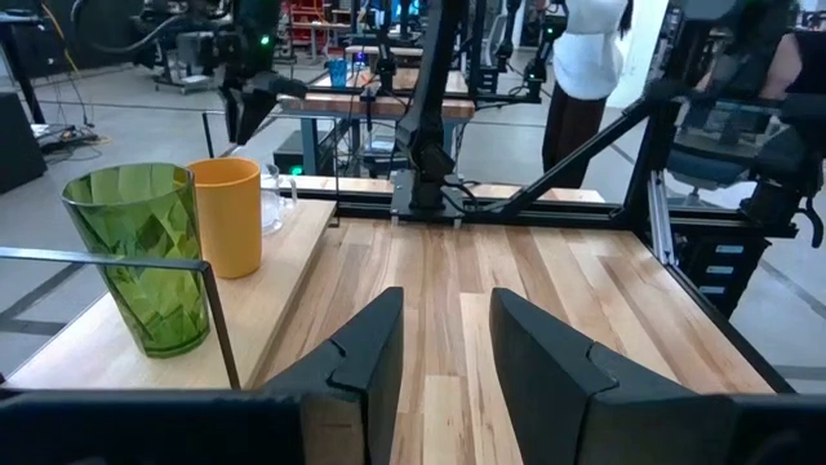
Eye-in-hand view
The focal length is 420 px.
### How far away from the viewer does the green tumbler sit (centimetres)?
30.2 centimeters

### From this vantage point, how far off is the orange cup (centimetres)?
42.3 centimeters

### The gripper needs to line up with the green tumbler; what side-to-side move does that take (centimetres)?
Left: 21.0 centimeters

### Find the left/right offset of the orange cup relative to the tips of the gripper. Use centimetres.
Left: 21.1 centimeters

